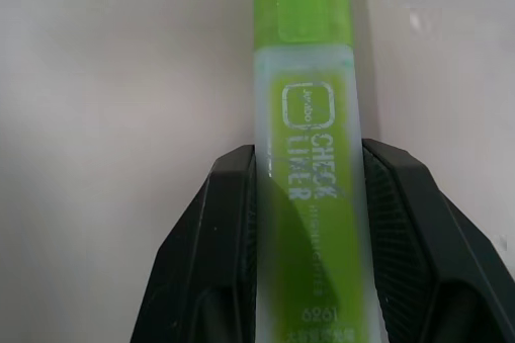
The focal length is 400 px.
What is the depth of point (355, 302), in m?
0.076
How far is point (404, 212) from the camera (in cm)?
6.5
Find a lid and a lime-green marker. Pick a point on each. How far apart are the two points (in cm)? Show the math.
Lid: at (302, 7), depth ~ 9.0 cm
Lime-green marker: at (317, 308), depth ~ 7.5 cm
Difference across the image ~ 6.1 cm
Depth difference = 9.0 - 7.5 = 1.5 cm
Total distance = sqrt(difference across the image**2 + depth difference**2) = sqrt(6.1**2 + 1.5**2) = 6.3 cm
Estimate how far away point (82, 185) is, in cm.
10.2
